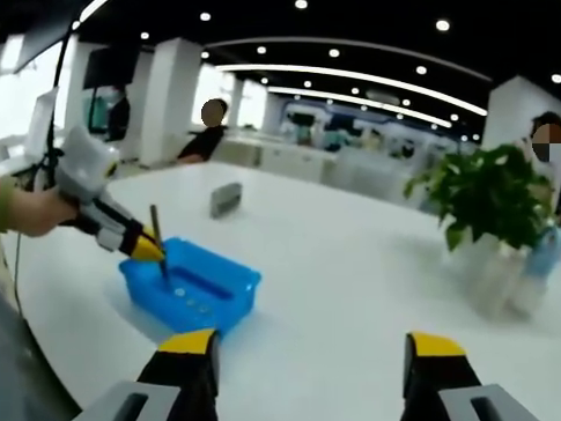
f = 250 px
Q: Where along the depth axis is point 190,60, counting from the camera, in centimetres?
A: Its depth is about 348.8 cm.
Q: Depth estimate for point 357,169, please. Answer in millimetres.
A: About 1655 mm.
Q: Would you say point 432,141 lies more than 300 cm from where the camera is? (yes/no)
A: yes
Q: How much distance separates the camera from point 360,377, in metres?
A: About 0.222 m from the camera.
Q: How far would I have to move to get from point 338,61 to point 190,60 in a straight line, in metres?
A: About 2.754 m, straight-line.
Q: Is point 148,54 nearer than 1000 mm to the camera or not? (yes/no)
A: no
